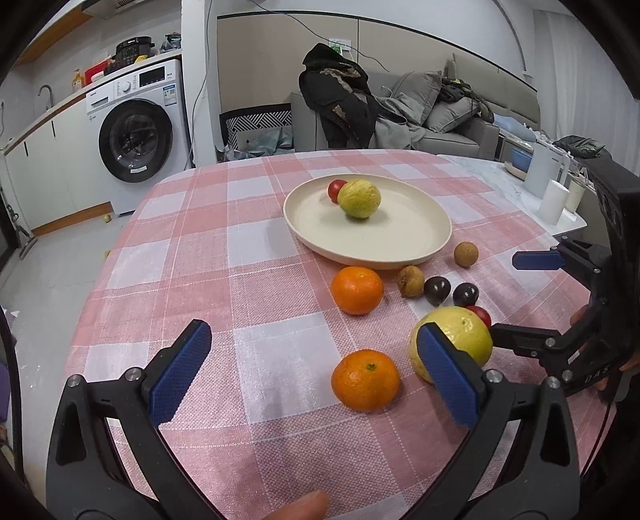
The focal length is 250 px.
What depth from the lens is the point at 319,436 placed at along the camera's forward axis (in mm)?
116

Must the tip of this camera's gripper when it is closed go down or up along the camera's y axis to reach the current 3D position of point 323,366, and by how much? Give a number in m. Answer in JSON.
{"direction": "down", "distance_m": 0.045}

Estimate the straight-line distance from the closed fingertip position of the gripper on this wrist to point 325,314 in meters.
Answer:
0.064

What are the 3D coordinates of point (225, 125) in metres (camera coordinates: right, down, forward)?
(-0.635, -0.899, 1.536)

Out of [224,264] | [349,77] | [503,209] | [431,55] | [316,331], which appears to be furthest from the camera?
[431,55]

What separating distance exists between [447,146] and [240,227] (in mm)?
1491

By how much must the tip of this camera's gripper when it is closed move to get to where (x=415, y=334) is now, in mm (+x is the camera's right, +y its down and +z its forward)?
(64, 18, 8)

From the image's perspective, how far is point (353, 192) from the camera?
0.861 ft

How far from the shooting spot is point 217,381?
0.468 ft

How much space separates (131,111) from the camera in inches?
34.43

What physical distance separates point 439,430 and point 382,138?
1.281 metres

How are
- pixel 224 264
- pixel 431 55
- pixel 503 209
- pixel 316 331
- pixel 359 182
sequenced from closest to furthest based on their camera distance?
1. pixel 316 331
2. pixel 224 264
3. pixel 359 182
4. pixel 503 209
5. pixel 431 55

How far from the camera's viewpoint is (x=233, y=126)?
1.599 m

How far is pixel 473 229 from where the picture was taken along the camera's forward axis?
0.292 metres

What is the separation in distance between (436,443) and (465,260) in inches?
7.07

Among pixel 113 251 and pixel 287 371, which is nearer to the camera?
pixel 287 371

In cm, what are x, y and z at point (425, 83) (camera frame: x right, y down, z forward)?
(74.9, -112.3, 124.4)

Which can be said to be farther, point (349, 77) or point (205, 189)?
point (349, 77)

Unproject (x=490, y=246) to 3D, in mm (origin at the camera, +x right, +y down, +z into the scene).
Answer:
(231, -5, 261)

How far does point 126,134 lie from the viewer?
106.1 centimetres

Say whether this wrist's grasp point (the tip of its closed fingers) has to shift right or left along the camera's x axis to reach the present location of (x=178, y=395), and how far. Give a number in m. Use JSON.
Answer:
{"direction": "left", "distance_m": 0.051}

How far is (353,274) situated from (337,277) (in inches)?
0.49

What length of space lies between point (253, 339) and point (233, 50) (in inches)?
76.85

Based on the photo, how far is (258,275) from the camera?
0.226 metres

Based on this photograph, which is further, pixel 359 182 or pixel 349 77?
pixel 349 77

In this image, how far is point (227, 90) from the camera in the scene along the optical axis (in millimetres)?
1468

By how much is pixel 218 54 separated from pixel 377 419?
6.693ft
